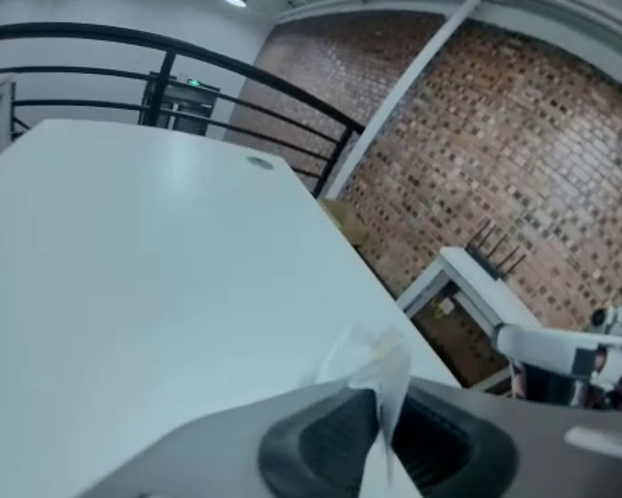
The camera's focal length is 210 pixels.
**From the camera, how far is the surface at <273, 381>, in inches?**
6.0 in

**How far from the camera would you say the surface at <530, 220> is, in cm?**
75.3 cm

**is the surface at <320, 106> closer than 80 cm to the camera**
no

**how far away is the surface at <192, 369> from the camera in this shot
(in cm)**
13.8 cm

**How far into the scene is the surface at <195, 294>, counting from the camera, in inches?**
7.4 in

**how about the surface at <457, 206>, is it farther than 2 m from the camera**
no

